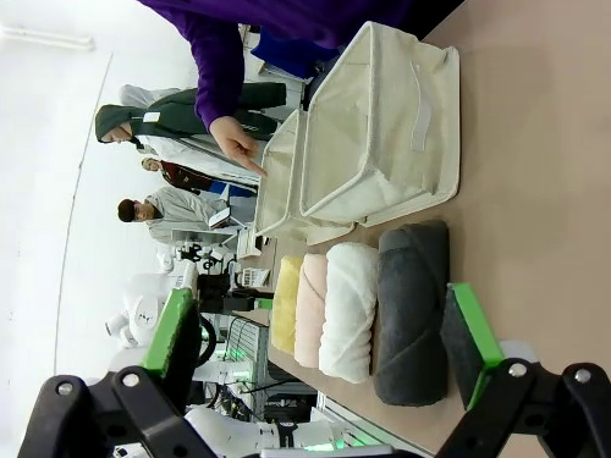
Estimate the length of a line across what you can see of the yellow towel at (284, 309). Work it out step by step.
Physical size ≈ 21.3 cm
Opposite edges: (281, 350), (290, 256)
Apparent size = √((290 - 281)² + (350 - 256)²) = 94 px
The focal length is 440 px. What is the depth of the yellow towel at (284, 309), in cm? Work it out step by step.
Distance from the camera = focal length × physical size / apparent size = 440 × 21.3 / 94 = 99.7 cm
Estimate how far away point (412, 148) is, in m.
0.52
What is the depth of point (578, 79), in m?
0.38
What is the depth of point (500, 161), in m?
0.47
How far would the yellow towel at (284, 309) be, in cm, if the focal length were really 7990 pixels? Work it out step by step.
Distance from the camera = focal length × physical size / apparent size = 7990 × 21.3 / 94 = 1810.5 cm
